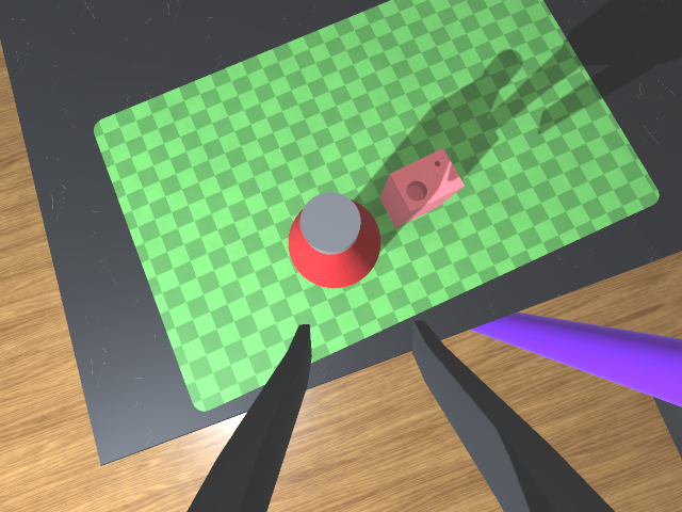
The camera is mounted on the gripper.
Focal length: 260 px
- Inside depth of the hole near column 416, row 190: 1.2cm
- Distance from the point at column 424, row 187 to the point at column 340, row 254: 15.7cm
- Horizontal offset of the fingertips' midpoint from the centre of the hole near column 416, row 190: 13.7cm
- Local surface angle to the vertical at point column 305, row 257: 28 degrees
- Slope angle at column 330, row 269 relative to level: 62 degrees
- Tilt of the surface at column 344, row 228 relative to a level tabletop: 0 degrees
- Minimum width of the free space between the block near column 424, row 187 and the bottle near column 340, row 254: 5.0cm
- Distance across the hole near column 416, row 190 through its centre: 2.1cm
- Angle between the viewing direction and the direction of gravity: 6 degrees
